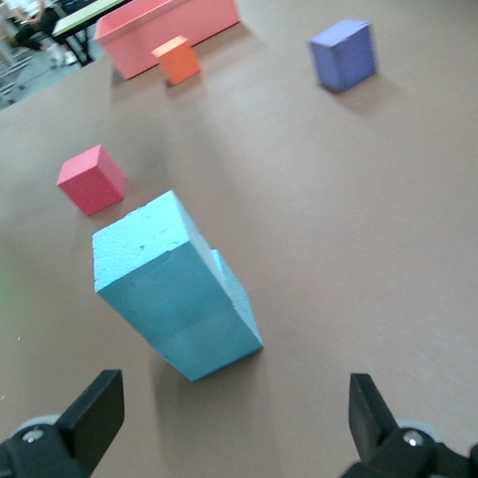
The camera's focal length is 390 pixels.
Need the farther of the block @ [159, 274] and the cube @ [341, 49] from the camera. the cube
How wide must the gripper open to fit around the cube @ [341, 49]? 2.9 inches
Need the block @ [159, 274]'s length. 5.1 inches
